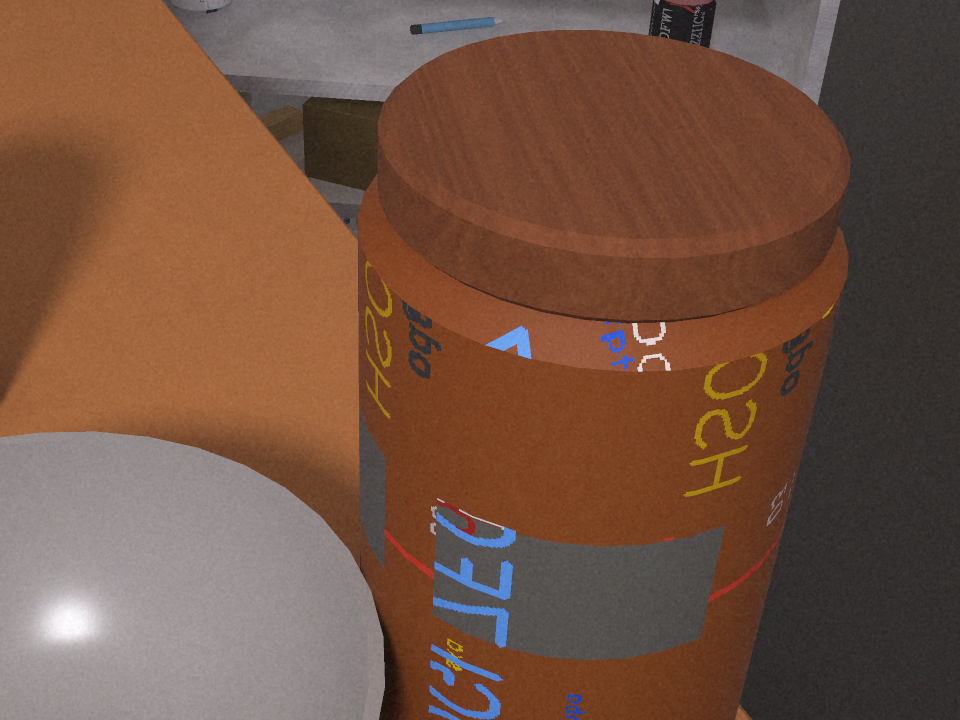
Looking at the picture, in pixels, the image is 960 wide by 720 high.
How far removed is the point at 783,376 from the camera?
0.216 m

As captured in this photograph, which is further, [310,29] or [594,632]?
[310,29]

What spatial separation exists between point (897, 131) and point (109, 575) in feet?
7.022

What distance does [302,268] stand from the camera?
0.461m

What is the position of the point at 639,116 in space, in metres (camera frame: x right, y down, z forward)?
(0.027, -0.041, 0.226)

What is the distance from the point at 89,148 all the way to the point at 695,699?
35.7cm

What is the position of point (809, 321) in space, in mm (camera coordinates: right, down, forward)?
(52, -6, 215)

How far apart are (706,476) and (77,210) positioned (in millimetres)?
329

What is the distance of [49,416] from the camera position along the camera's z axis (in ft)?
1.288

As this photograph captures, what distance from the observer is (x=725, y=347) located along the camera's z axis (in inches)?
8.11

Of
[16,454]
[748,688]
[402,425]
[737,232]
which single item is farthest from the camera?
[748,688]

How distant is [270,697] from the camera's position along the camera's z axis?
0.963ft

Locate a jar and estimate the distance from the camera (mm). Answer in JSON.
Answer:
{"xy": [587, 371], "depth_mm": 203}

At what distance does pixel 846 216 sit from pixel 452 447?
6.219ft

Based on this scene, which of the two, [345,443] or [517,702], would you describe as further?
[345,443]

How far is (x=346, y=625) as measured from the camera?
0.276 metres

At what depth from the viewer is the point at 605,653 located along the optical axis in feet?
0.791

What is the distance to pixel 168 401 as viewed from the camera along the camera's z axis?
1.314ft
